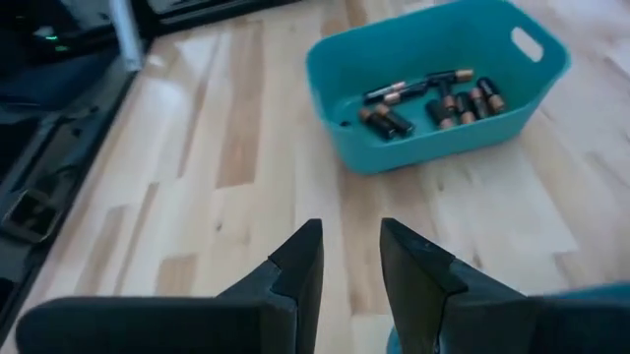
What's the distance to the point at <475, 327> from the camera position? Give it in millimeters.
52mm.

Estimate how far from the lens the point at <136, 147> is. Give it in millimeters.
Estimated at 422mm.

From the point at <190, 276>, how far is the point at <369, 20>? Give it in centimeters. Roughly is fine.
Roughly 44cm.

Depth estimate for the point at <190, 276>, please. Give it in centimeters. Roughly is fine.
About 29cm from the camera.

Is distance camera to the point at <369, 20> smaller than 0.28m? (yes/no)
no

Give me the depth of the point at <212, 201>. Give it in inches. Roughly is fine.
It's about 13in away.

